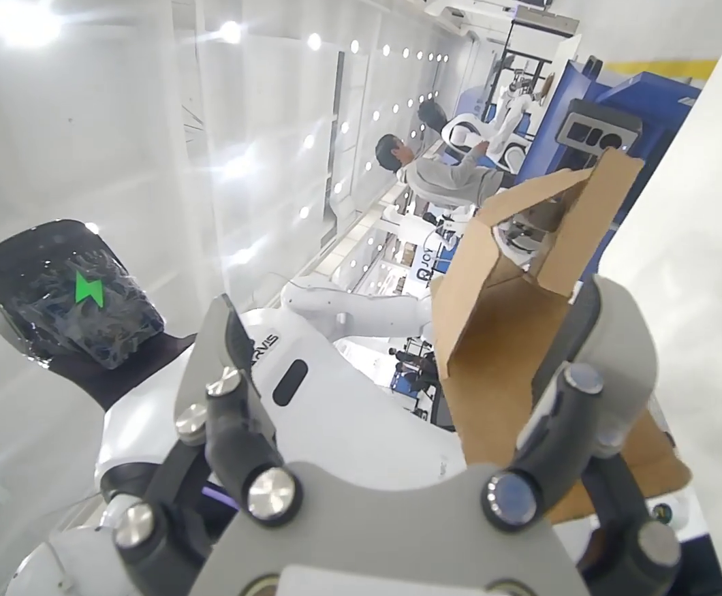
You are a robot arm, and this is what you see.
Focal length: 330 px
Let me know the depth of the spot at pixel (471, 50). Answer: Around 601.8 cm
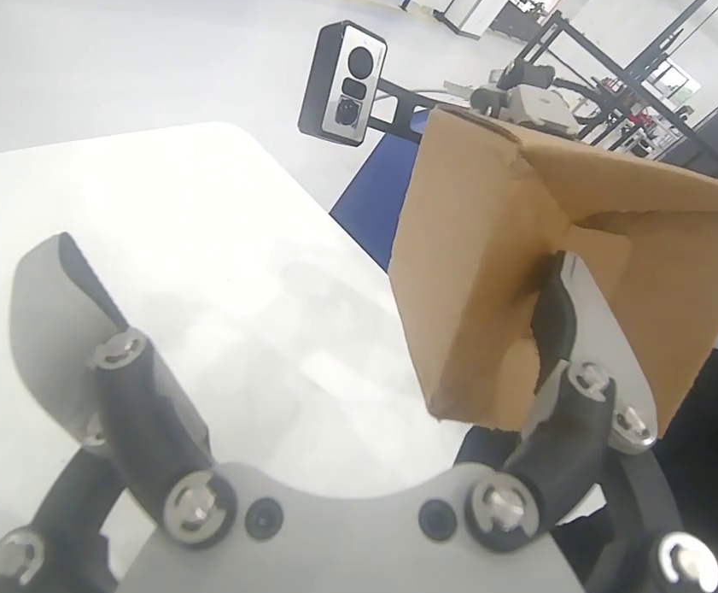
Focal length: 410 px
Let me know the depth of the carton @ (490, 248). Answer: Around 13.1 cm
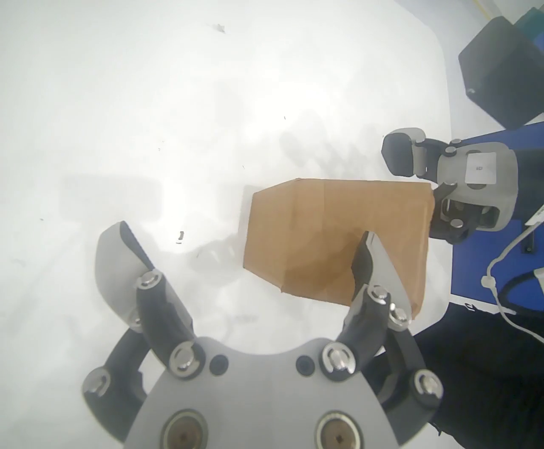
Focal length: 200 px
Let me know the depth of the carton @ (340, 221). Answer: Around 13.2 cm
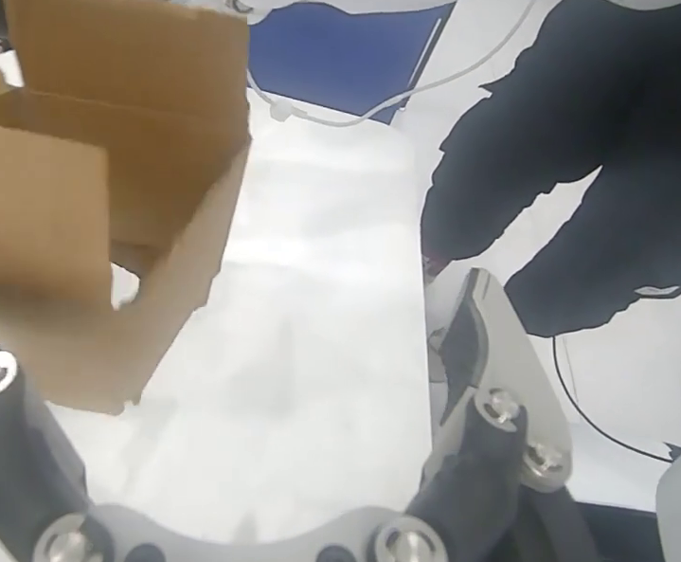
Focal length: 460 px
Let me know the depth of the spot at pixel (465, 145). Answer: Around 91.1 cm
